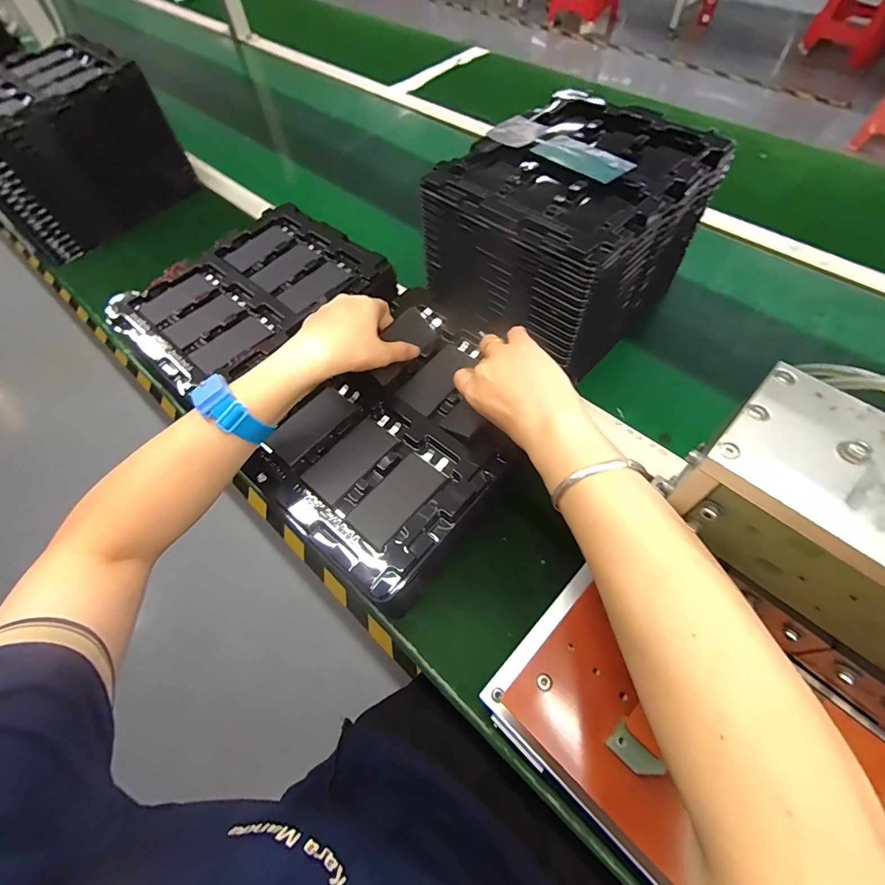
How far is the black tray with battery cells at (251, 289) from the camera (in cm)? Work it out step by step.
Opposite edges: (137, 350), (355, 243)
True size ~ 29.2 cm
Size in pixels = sqrt((355 - 137)**2 + (350 - 243)**2) = 243 px
Focal length ~ 440 px
Depth = focal length * true size / size in pixels = 440 * 29.2 / 243 = 52.9 cm
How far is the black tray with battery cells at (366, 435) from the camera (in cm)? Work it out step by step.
Opposite edges: (477, 336), (300, 528)
True size ~ 24.0 cm
Size in pixels = sqrt((477 - 300)**2 + (528 - 336)**2) = 261 px
Depth = focal length * true size / size in pixels = 440 * 24.0 / 261 = 40.5 cm
